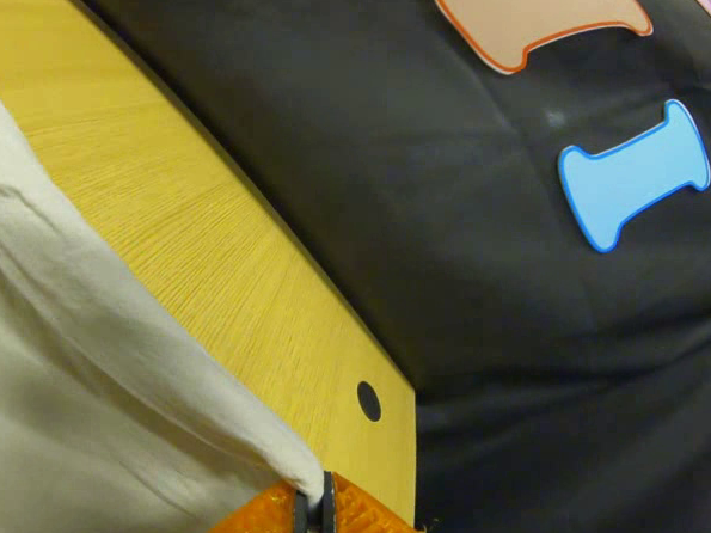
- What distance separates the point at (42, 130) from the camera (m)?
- 0.21m
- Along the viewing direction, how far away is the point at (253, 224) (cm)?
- 43cm
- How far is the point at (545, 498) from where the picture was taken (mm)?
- 558mm
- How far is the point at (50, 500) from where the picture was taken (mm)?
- 85mm
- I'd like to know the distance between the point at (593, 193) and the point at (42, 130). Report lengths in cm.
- 56cm
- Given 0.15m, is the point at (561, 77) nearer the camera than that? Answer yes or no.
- No
